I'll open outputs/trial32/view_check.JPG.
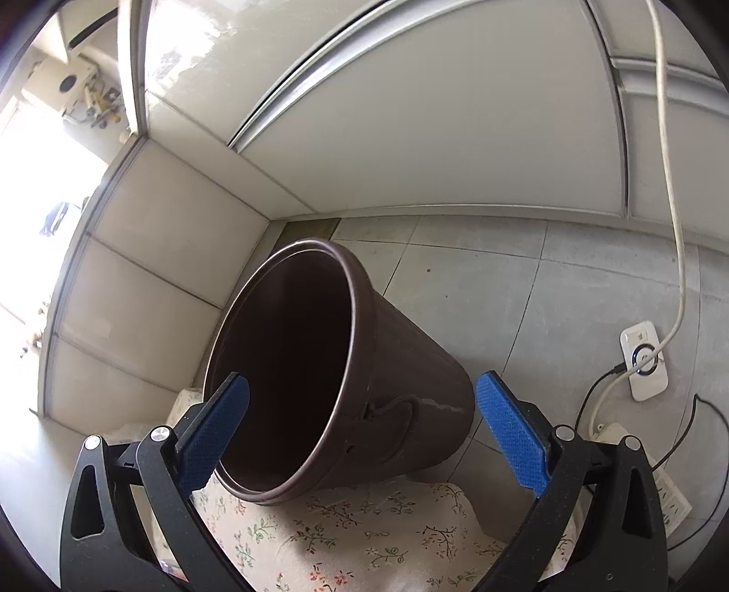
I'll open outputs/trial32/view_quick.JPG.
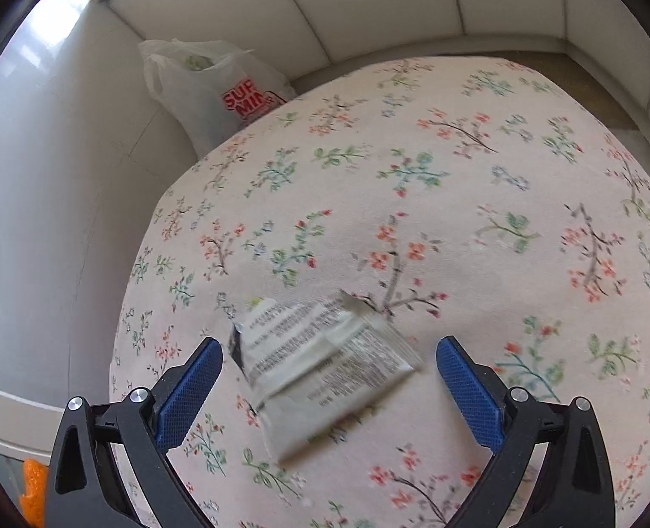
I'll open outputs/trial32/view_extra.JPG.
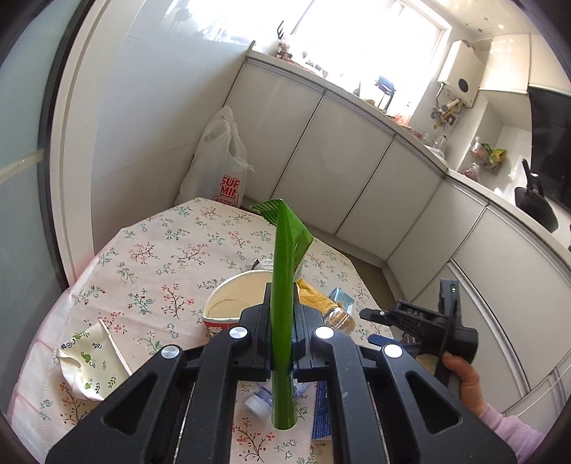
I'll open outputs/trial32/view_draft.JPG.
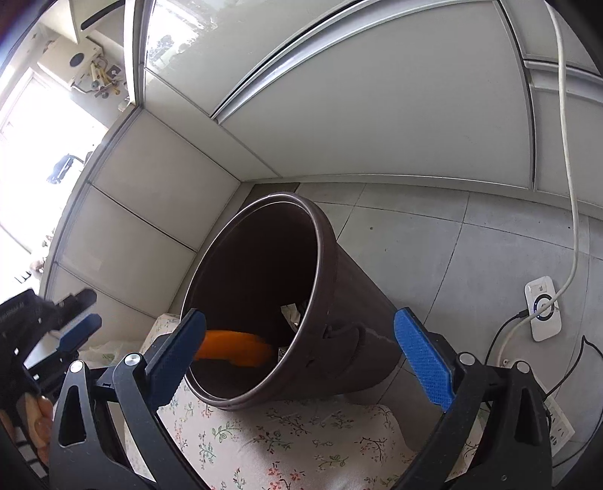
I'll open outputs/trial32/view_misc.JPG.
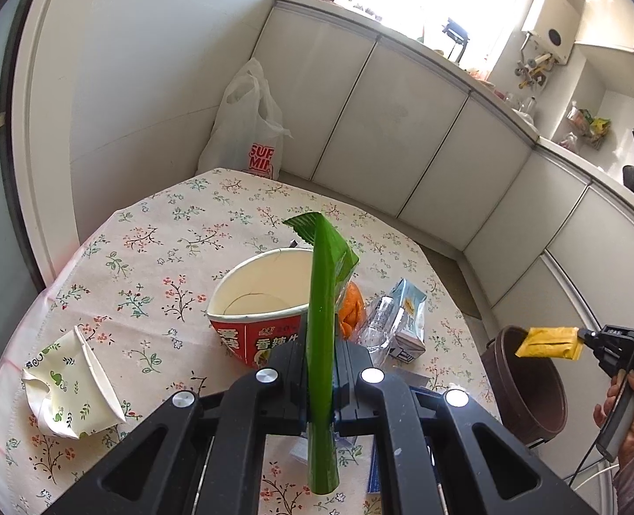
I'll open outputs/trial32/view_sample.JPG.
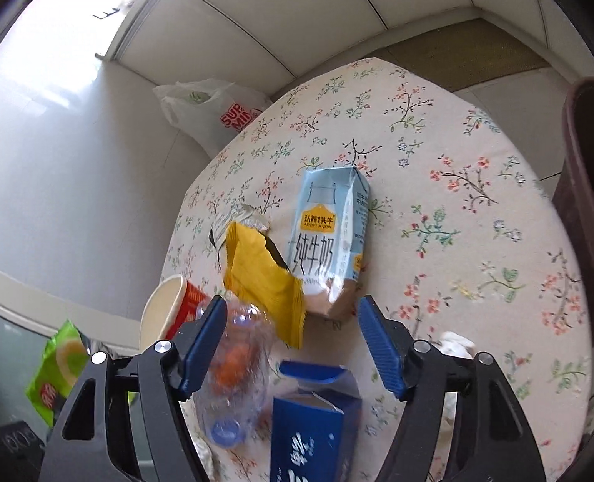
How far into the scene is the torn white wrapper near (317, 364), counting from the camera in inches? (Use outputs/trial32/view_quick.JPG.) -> The depth is 4.5in.
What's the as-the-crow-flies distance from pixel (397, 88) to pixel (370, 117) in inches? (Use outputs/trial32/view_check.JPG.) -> Straight line: 3.0in.
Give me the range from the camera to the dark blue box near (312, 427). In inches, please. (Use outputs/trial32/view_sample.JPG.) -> Its depth is about 4.6in.
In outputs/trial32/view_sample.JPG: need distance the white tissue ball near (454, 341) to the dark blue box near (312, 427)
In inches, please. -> I'd say 4.2in.
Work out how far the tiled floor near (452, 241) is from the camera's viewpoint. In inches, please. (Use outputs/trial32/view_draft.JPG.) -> I'd say 15.2in.
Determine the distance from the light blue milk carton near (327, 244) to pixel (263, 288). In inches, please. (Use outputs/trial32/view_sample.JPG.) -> Somewhere around 2.3in.
